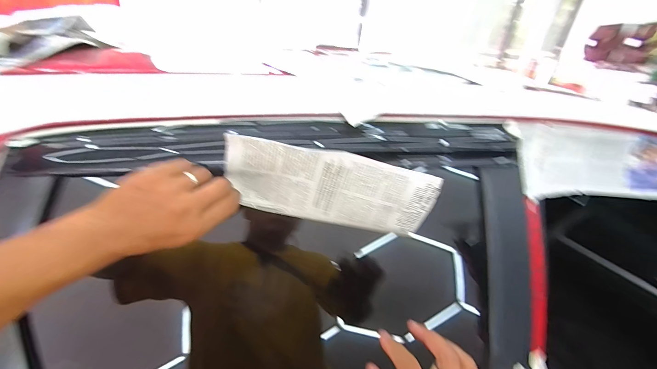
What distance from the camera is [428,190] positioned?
1.182ft

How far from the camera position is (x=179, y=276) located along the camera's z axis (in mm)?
664

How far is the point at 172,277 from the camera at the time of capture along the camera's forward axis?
65.6 cm

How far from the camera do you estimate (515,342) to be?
48.9 cm

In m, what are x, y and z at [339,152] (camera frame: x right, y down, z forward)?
(0.014, -0.040, 0.340)

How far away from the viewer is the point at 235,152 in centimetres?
33.4

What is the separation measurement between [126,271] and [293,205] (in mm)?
474

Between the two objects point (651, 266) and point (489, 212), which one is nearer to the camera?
point (489, 212)

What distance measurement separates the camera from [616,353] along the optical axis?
1047mm

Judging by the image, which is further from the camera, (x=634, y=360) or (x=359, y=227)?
(x=634, y=360)

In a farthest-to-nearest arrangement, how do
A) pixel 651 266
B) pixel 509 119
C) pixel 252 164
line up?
pixel 651 266, pixel 509 119, pixel 252 164

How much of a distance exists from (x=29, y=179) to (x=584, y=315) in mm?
1730

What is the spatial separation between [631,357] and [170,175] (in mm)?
1607

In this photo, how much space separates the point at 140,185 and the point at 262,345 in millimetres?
599

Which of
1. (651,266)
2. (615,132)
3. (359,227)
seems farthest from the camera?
(651,266)

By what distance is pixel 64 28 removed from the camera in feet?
2.113

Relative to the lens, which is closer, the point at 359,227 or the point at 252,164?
the point at 252,164

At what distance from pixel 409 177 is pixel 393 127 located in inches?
4.03

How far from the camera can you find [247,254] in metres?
0.722

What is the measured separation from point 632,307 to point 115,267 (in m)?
1.650

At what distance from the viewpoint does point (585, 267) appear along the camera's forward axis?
45.14 inches

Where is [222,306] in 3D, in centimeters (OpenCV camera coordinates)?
(-26.9, 30.8, 69.7)

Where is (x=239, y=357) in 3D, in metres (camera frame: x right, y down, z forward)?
(-0.222, 0.433, 0.690)
